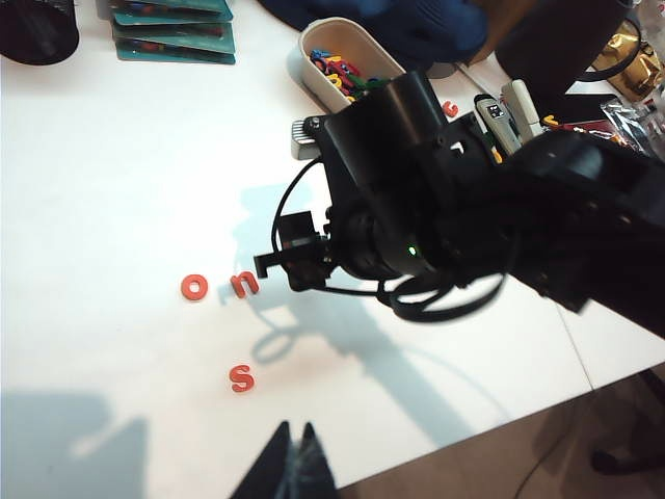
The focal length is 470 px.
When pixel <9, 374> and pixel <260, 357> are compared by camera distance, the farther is pixel <260, 357>.
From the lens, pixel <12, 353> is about 37.1 cm away.
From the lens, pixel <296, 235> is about 35.1 cm away.
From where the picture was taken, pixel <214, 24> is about 55.6 cm away.
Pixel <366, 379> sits 47.2 cm from the camera.
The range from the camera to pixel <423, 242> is 24.3 cm.
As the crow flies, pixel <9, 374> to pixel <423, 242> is 33.7 cm.
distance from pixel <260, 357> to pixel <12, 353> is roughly 19.6 cm
